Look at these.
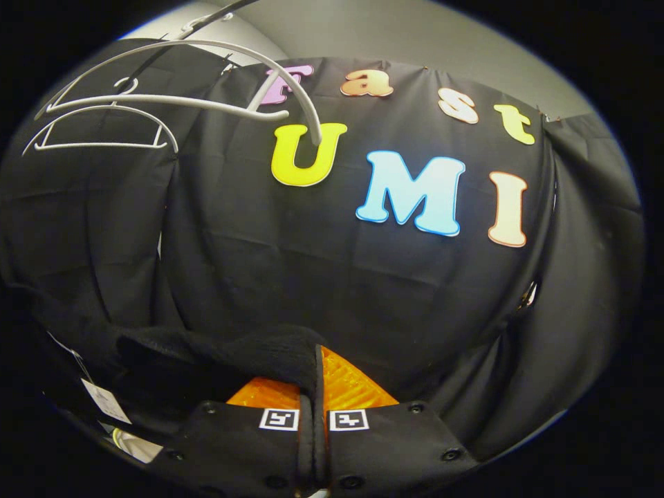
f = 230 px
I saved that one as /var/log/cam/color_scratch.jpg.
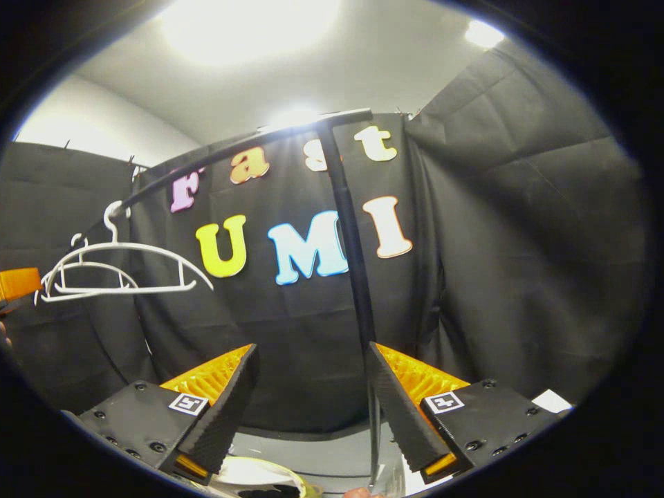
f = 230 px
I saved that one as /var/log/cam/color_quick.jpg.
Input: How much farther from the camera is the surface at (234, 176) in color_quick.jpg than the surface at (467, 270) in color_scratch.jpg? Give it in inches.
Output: 15.6 inches.
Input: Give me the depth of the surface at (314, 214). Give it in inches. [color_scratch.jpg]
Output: 29.4 inches.
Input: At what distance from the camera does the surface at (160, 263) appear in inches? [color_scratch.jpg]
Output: 33.1 inches.
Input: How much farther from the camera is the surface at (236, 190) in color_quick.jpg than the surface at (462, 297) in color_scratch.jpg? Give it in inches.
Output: 15.1 inches.
